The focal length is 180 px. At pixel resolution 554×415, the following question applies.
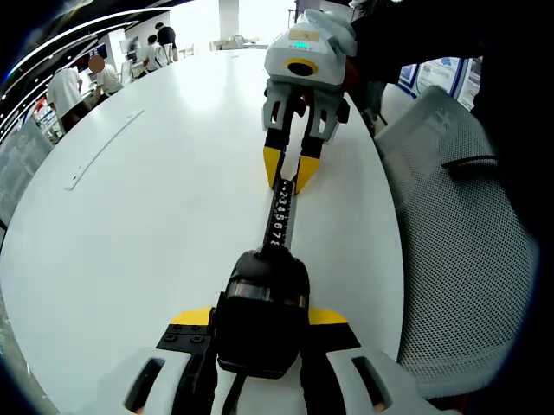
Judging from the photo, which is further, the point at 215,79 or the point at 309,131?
the point at 215,79

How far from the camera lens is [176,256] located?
0.553ft

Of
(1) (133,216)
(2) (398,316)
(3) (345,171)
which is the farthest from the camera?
(3) (345,171)

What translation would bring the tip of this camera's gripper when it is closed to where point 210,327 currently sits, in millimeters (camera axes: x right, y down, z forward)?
(-32, -3, -38)

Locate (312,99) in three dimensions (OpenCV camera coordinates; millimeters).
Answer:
(51, -135, 174)

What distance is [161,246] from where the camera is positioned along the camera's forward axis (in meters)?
0.17

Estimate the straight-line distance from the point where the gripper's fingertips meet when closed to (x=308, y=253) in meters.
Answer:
0.07

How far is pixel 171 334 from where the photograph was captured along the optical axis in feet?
0.22

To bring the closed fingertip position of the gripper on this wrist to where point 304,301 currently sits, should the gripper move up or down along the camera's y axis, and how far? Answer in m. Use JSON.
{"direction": "up", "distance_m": 0.019}

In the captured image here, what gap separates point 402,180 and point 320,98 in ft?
0.65

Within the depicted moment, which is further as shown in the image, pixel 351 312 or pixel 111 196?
pixel 111 196

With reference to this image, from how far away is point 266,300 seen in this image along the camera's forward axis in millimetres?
74

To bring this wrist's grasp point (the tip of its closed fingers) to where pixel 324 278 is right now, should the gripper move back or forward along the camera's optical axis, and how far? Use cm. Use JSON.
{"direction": "forward", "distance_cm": 4.8}

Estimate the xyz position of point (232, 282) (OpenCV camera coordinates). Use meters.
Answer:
(-0.017, 0.031, 0.084)

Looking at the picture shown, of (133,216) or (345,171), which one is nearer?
(133,216)

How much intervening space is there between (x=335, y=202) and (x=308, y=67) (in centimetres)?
15.4

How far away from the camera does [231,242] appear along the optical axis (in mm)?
180

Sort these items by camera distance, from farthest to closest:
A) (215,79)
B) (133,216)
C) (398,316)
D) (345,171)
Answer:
(215,79) → (345,171) → (133,216) → (398,316)

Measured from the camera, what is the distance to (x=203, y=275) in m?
0.16

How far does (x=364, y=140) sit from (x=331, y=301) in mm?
292

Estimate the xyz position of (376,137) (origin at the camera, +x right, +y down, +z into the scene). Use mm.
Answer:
(224, -164, 301)

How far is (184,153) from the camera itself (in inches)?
9.83

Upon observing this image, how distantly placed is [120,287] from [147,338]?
2.56 inches

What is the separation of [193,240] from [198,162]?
121 mm

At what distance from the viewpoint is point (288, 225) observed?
0.18 m

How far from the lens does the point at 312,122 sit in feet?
0.59

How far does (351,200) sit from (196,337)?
21.6cm
